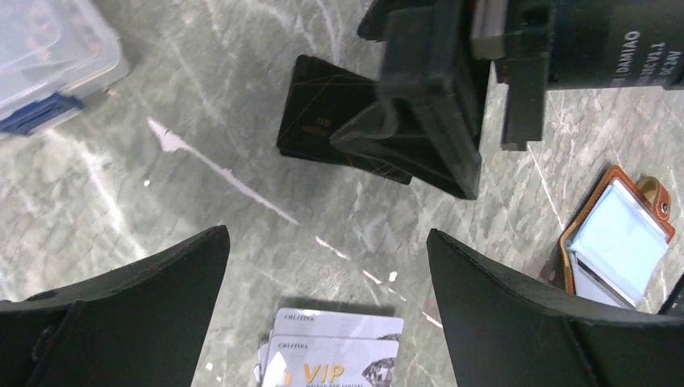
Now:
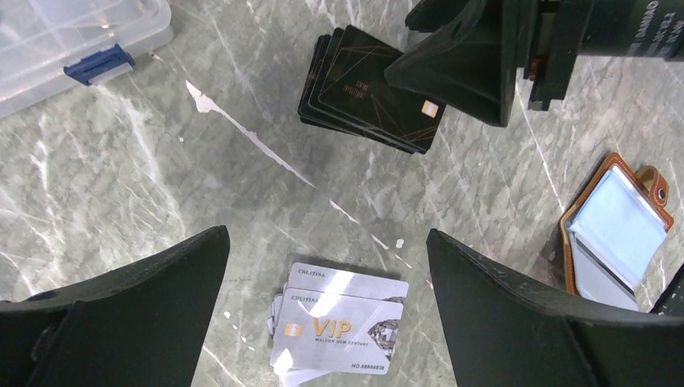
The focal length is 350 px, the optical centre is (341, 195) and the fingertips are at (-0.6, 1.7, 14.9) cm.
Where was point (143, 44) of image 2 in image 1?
[95, 81]
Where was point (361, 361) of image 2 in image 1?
out of view
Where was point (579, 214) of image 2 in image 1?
[580, 233]
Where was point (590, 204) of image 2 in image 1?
[590, 221]
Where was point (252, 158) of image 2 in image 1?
[228, 198]
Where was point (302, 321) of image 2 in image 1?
[292, 369]
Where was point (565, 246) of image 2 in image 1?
[566, 266]
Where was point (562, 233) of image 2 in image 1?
[562, 252]
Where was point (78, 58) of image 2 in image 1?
[11, 110]
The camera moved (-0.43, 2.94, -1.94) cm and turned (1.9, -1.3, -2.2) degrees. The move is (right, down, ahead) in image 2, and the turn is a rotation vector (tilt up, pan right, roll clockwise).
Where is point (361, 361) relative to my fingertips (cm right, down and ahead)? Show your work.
Same point in image 1: out of view, so can't triangulate
Depth ≈ 24.4 cm
Right of the camera ≈ 1.5 cm
Down from the camera ≈ 11.7 cm
Offset = (right, down, depth) − fingertips = (1.5, 11.7, 24.4) − (-0.6, 1.7, 14.9) = (2.1, 10.0, 9.5) cm
Would closing now pinch that exact spot? no
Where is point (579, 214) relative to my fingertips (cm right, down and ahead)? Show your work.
Same point in image 1: (580, 233)
Lens distortion: small
With the camera's turn undone = (580, 233) rotated by (-1.9, 1.3, 2.2) degrees = (591, 255)
Parallax in y = 255 − 214 = 41 px
Pixels from centre = 255 − 195 = 60 px
Depth = (focal length × move down − pixels from centre × move ahead) ÷ parallax = (350 × 2.94 − 60 × (-1.94)) ÷ 41 = (1029 − (-116.4)) ÷ 41 = 1145.4 ÷ 41 = 27.9 cm
Right of the camera ≈ 19.3 cm
Down from the camera ≈ 1.6 cm
Offset = (right, down, depth) − fingertips = (19.3, 1.6, 27.9) − (-0.6, 1.7, 14.9) = (19.9, -0.1, 13.0) cm
Would closing now pinch that exact spot? no
